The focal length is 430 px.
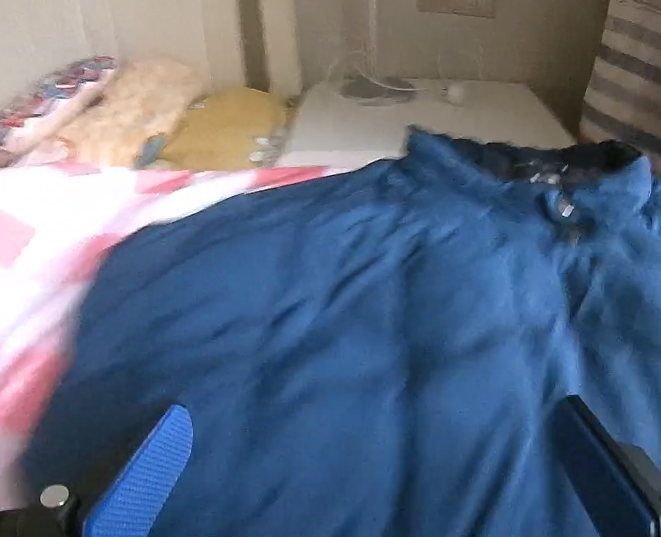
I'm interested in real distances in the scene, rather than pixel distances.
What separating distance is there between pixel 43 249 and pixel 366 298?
265mm

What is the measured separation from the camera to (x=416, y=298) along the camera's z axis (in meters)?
0.181

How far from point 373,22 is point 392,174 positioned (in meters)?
0.709

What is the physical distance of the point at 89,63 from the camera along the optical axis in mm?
732

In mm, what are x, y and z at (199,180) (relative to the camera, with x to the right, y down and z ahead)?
(-109, -72, 345)

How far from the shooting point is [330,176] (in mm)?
304

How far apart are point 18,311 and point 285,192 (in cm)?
20.4

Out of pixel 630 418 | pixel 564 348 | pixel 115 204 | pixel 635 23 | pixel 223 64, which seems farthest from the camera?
pixel 223 64

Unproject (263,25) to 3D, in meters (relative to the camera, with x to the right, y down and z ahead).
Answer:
(-0.151, -0.515, 0.819)

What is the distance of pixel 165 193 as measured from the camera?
332 mm

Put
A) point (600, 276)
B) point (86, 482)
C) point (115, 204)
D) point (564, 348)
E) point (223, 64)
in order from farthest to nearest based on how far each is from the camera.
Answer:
point (223, 64), point (115, 204), point (600, 276), point (564, 348), point (86, 482)

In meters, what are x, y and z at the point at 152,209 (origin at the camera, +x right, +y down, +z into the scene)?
(-0.139, -0.046, 0.317)

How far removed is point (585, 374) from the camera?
0.146 m

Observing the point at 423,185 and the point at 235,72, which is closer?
the point at 423,185

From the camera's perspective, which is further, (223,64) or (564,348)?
(223,64)

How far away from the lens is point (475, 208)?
0.828ft

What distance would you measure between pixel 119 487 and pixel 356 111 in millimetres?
796

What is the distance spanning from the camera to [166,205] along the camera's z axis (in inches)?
12.58

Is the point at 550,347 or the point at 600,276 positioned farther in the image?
the point at 600,276

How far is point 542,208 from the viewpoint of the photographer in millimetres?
249

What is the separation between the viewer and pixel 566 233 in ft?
0.760

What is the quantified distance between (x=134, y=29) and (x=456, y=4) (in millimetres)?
721

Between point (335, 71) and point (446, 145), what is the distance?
70.8 centimetres
